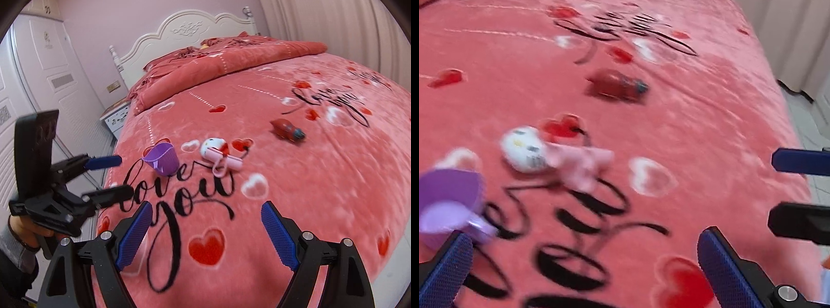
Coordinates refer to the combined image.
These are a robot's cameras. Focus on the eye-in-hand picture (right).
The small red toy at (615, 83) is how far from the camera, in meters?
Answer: 0.373 m
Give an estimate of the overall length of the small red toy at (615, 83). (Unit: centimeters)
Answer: 8.4 cm
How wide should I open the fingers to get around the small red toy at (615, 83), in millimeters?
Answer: 39 mm
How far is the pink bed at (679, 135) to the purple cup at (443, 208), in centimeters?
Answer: 28.0 cm
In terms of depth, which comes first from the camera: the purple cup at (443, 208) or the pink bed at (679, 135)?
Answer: The purple cup
